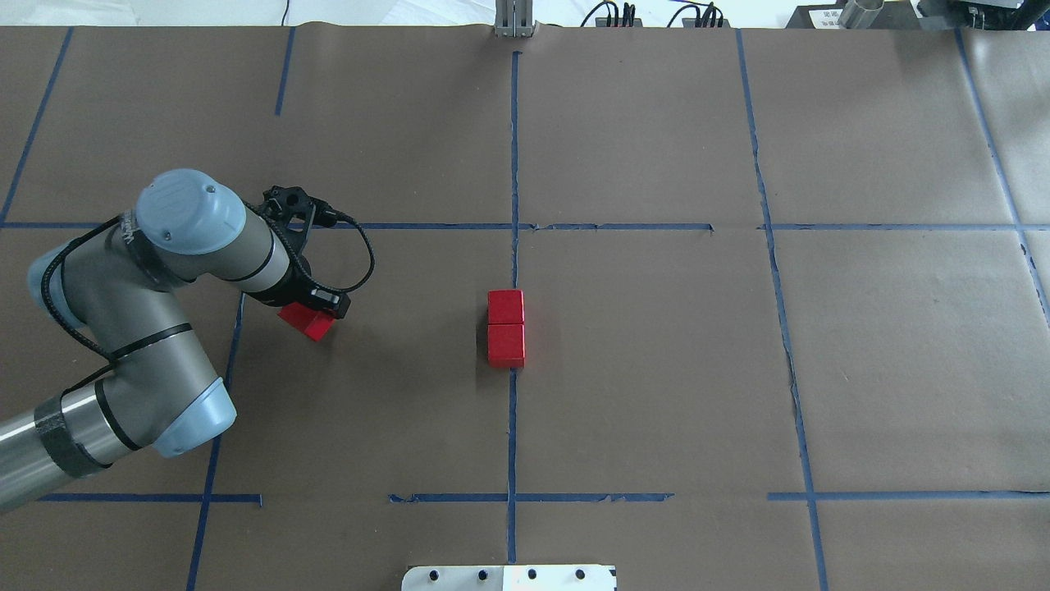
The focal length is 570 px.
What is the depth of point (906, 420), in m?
0.80
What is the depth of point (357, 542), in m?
0.73
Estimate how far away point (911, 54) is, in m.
1.02
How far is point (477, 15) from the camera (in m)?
1.19
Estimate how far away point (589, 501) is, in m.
0.76
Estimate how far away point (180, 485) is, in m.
0.76
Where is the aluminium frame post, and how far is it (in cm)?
(512, 18), 99.2 cm
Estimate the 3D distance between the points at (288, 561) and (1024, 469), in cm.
98.1
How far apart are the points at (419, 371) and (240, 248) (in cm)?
33.0
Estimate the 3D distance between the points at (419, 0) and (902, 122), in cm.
94.9
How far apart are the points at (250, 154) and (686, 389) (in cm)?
77.7
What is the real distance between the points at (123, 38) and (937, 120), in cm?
142.9
